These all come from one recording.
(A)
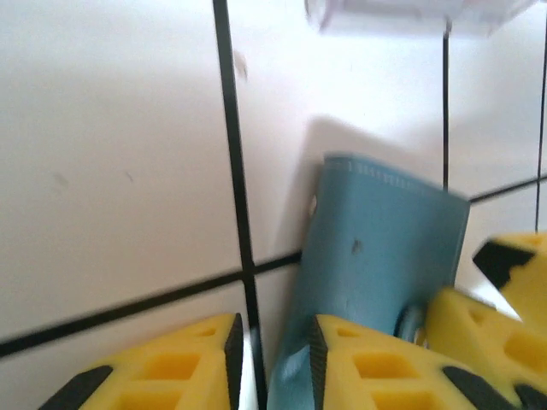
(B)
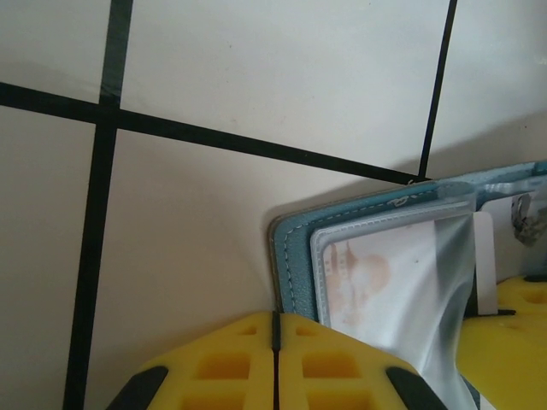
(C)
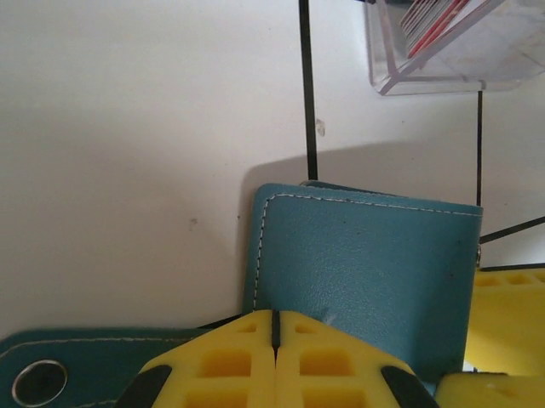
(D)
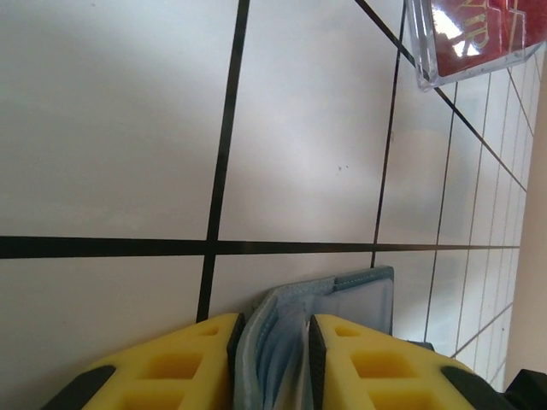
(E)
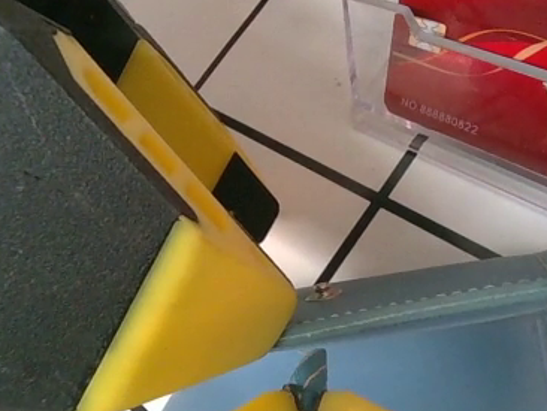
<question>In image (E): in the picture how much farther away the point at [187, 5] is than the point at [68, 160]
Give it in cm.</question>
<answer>19.7 cm.</answer>
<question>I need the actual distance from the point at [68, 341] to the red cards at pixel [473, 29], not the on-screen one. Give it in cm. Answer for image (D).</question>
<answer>21.0 cm.</answer>
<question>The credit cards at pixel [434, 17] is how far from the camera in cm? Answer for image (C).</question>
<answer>10.5 cm.</answer>
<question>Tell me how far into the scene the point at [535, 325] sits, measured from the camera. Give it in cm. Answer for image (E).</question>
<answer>15.2 cm.</answer>
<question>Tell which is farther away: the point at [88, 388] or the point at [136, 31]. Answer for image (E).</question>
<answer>The point at [136, 31].</answer>
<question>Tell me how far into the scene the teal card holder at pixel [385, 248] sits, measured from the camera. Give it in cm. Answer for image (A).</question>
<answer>10.1 cm.</answer>
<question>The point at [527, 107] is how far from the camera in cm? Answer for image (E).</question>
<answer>15.5 cm.</answer>
